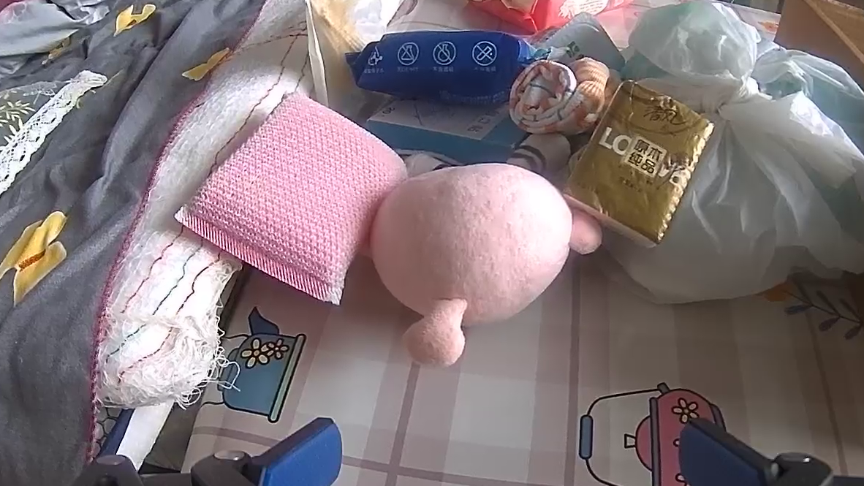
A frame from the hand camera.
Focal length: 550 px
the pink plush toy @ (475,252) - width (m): 0.092
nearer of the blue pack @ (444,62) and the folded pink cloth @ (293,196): folded pink cloth
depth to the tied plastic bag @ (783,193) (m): 0.260
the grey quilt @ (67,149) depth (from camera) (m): 0.308
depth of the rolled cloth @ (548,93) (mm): 296
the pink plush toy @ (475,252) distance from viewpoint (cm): 23.6
